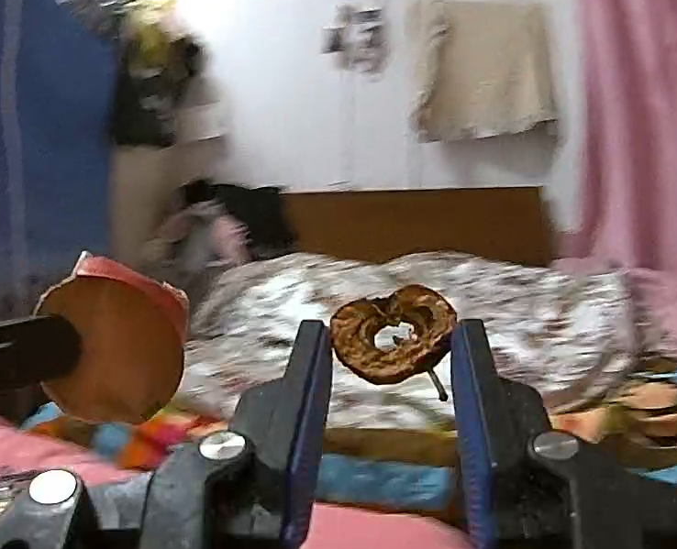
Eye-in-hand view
Distance to point (194, 32) exceeds distance to point (566, 409) by how much? 6.4 feet
Please report the distance between the lens and point (121, 160). 7.3 feet
What is the depth value of point (337, 223)? 9.0 feet
If I'm looking through this camera, how far away is point (198, 331)? 6.0 feet
Point (270, 328) or point (377, 134): which one is farther away from the camera? point (377, 134)
How far from point (337, 223) is point (121, 160)? 3.5 feet
